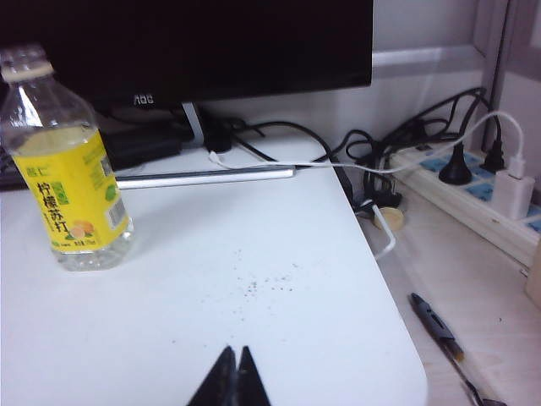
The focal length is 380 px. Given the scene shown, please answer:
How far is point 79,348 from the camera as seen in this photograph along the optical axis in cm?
24.6

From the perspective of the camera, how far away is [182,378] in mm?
220

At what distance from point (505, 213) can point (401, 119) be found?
0.25 meters

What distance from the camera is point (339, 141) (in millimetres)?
593

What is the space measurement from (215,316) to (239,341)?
0.03 meters

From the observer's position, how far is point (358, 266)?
296 millimetres

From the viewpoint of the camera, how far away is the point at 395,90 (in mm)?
566

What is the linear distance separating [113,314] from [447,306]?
0.26 metres

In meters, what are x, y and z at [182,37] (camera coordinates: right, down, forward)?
(-0.102, -0.180, 0.424)

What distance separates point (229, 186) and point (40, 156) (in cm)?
20.6

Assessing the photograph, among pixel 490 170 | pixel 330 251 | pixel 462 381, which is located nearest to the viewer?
pixel 462 381

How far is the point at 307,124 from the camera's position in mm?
583

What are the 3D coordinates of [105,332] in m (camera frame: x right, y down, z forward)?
(-0.113, 0.087, 0.256)

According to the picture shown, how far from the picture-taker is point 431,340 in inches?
11.61

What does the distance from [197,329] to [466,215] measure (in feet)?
1.03

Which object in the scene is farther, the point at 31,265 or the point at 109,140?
the point at 109,140

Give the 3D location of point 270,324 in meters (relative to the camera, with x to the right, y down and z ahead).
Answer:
(-0.003, 0.080, 0.250)

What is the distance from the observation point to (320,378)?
0.697 feet

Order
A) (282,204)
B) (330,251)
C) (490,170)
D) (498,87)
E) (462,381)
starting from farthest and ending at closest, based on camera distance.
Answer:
(498,87)
(490,170)
(282,204)
(330,251)
(462,381)

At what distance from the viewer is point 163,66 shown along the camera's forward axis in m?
0.44

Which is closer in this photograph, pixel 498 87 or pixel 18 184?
pixel 18 184

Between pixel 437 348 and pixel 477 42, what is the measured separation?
449 millimetres

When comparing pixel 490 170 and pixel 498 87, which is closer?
pixel 490 170
